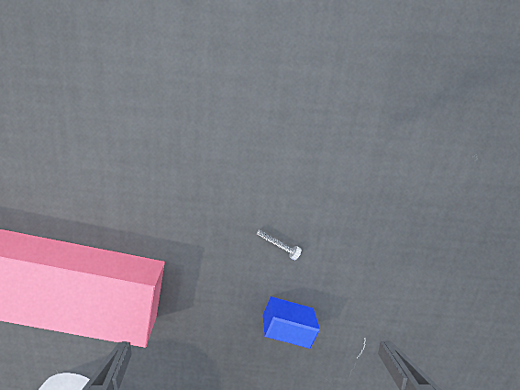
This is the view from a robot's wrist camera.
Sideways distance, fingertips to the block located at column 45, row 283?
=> Left by 12.8cm
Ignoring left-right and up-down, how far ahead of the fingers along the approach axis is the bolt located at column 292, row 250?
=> 12.1cm
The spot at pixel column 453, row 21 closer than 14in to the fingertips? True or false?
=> True
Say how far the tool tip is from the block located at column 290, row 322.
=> 12.8cm
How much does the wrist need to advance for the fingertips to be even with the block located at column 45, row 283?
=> 10.1cm
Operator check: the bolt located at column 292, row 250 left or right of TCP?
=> Right
